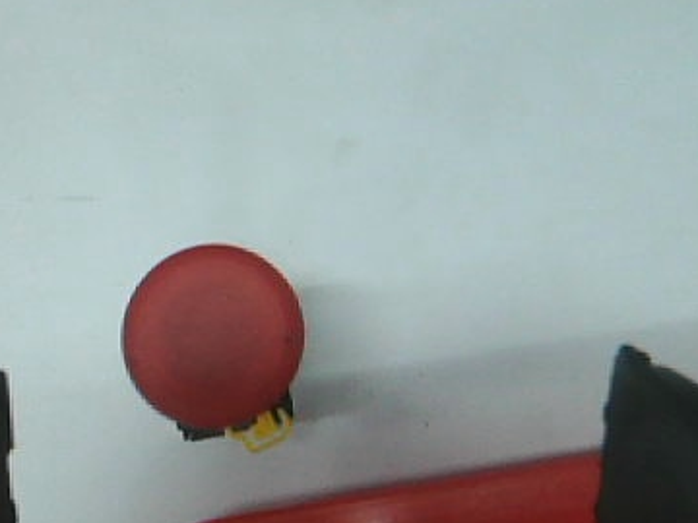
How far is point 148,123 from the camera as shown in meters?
0.293

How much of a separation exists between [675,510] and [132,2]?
25.5 centimetres

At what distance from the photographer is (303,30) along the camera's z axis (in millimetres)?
305

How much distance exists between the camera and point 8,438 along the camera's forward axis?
0.357ft

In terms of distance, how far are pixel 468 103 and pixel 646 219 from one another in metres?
0.065

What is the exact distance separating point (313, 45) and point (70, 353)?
12.3 cm

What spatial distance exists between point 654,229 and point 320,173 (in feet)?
0.341

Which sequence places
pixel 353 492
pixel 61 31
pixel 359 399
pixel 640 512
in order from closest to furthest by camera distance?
pixel 640 512, pixel 353 492, pixel 359 399, pixel 61 31

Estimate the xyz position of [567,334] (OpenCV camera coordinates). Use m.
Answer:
(0.064, 0.021, 0.285)

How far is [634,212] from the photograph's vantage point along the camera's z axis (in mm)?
299

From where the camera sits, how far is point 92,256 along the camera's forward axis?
0.924 ft

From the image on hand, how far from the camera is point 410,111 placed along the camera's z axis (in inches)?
11.87

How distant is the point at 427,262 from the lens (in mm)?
289

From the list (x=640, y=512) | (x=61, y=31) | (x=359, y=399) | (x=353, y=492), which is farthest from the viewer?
(x=61, y=31)

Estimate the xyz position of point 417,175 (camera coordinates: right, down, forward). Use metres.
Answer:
(0.021, -0.027, 0.296)

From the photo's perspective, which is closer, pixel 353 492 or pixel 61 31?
pixel 353 492

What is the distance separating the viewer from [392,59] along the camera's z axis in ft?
1.001

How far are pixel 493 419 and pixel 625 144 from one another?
9.8 centimetres

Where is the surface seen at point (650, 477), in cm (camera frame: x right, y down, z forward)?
(3.1, 2.2, 10.0)

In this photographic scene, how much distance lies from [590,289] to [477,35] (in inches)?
3.53

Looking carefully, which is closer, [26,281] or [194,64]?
[26,281]

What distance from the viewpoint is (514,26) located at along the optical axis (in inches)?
12.26
